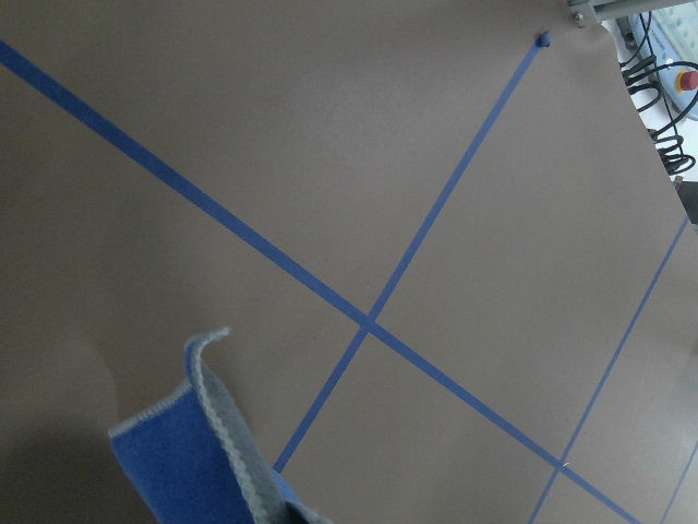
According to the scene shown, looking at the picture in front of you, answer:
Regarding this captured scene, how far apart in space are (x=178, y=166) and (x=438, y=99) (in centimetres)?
23.1

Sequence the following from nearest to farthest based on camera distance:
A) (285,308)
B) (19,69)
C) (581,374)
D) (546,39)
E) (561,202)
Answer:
1. (19,69)
2. (285,308)
3. (546,39)
4. (561,202)
5. (581,374)

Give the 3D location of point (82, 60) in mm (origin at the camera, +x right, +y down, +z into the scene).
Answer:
(-152, -116, 287)

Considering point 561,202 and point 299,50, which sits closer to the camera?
point 299,50

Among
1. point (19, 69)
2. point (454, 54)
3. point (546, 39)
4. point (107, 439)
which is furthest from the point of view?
point (546, 39)

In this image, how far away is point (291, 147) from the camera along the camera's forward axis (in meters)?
0.368

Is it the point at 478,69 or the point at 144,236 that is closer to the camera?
the point at 144,236

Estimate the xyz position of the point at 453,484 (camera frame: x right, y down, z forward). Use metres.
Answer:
(0.110, 0.233, 0.539)

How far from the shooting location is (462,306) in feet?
1.637

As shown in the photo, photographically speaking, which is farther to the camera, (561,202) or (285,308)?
(561,202)

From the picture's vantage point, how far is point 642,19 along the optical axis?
2.290ft

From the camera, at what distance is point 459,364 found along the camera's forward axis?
1.677 feet

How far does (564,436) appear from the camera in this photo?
646 mm

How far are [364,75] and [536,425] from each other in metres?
0.453

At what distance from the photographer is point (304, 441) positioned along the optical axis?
421mm

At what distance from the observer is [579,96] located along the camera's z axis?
1.779 feet

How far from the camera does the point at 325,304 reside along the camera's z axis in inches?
16.08

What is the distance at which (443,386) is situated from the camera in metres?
0.504

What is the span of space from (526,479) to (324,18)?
1.824ft

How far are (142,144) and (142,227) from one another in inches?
2.02

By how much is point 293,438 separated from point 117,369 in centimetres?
15.5

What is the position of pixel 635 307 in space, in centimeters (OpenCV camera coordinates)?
(38.9, 5.8, 69.0)

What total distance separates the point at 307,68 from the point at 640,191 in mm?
493
